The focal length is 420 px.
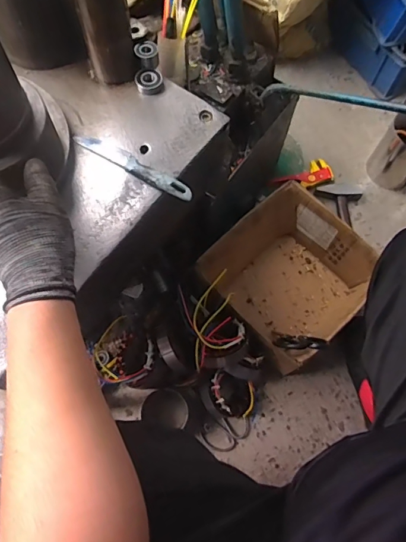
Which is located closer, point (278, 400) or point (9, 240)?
point (9, 240)

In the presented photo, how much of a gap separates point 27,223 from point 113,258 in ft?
1.531

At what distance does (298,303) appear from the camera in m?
0.966

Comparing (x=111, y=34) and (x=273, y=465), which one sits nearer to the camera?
(x=111, y=34)

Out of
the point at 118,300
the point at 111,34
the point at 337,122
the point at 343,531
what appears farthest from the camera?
the point at 337,122

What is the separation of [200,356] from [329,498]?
36.8cm

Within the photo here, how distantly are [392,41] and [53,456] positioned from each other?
4.070ft

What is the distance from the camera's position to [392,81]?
1172 millimetres

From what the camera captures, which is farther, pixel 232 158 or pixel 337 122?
pixel 337 122

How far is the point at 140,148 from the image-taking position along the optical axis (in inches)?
22.33

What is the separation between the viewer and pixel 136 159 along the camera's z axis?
0.557 meters

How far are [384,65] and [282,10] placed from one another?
1.135 ft

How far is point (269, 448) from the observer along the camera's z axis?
858 mm

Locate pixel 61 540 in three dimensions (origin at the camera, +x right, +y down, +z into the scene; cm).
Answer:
(-9.8, 18.7, 28.9)

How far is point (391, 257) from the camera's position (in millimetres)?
517

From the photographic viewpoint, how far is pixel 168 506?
1.216 feet

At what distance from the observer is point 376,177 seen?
3.632 feet

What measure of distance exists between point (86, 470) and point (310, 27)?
1.316 metres

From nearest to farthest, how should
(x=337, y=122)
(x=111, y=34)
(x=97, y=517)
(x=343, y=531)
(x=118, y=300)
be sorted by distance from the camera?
1. (x=97, y=517)
2. (x=343, y=531)
3. (x=111, y=34)
4. (x=118, y=300)
5. (x=337, y=122)

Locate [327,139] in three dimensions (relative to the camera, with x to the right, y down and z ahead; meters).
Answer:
(0.342, -0.358, 1.141)

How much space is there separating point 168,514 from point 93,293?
524 mm

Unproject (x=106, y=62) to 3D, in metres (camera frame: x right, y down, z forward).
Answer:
(-0.132, -0.284, 0.569)

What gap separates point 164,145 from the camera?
57.3cm
